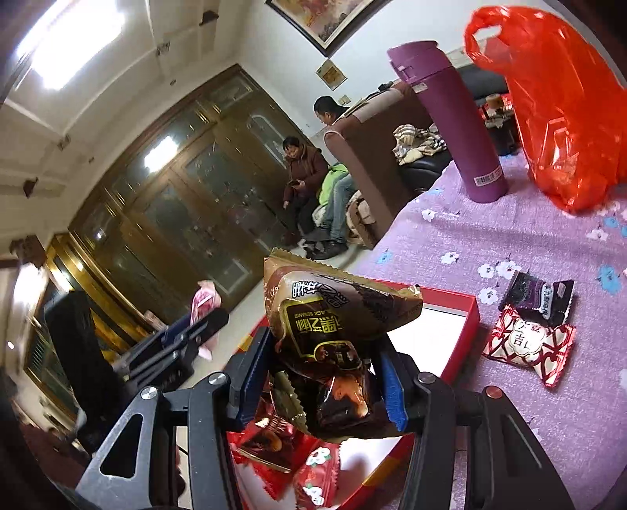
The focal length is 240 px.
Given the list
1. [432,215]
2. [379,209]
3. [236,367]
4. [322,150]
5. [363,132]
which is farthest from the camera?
[322,150]

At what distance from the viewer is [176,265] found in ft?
8.766

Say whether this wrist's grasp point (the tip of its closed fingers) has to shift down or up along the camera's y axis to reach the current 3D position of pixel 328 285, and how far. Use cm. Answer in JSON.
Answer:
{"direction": "up", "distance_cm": 3.1}

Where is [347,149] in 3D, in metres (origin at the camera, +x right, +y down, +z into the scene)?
(0.146, -0.633, 1.144)

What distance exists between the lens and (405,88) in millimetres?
1149

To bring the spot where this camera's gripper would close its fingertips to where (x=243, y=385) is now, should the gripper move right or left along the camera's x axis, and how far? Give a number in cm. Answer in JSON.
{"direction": "left", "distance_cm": 2.7}

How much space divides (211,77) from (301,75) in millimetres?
1358

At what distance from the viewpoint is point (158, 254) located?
2.541 m

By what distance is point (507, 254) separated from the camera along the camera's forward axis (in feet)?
0.579

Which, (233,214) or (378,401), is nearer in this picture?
(378,401)

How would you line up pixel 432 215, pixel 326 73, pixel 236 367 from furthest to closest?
pixel 326 73 → pixel 432 215 → pixel 236 367

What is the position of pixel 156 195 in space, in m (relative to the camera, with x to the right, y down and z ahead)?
(-2.030, -0.926, 2.393)

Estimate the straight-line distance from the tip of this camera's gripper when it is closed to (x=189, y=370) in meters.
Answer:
0.104

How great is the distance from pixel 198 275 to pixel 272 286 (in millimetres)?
3123

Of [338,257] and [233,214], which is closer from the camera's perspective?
[338,257]

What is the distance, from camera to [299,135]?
9.842 feet

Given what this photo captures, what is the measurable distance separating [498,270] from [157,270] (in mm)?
3263

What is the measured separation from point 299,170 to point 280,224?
1025 millimetres

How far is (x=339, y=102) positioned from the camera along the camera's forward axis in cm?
215.0

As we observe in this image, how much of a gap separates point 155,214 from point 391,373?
10.544 ft

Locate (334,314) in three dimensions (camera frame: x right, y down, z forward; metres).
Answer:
(0.006, 0.017, 0.092)

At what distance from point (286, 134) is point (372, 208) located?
222.9 centimetres

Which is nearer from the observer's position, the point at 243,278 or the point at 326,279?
the point at 326,279

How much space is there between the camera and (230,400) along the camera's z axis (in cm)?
6.8

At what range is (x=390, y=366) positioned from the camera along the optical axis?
8.2 cm

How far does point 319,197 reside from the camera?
221.8cm

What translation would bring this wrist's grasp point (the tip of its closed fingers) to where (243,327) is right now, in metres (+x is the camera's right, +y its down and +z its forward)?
(-0.823, 0.582, 2.357)
